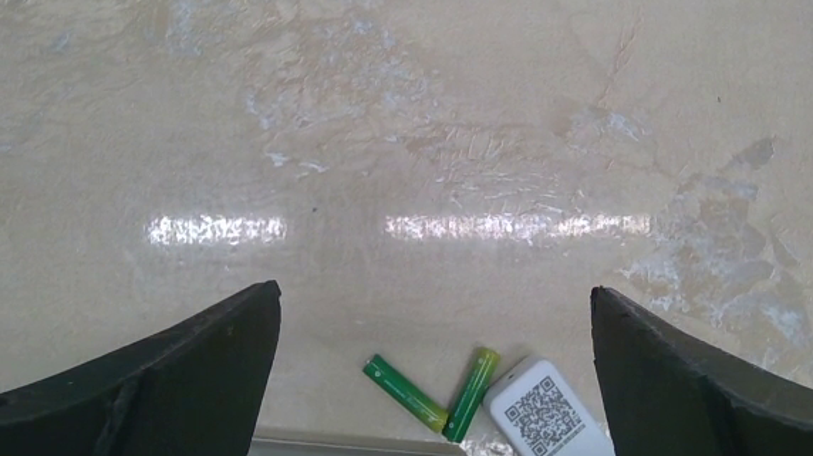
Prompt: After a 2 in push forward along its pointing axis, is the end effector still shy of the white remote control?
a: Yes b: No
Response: b: No

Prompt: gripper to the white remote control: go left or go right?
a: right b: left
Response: a: right

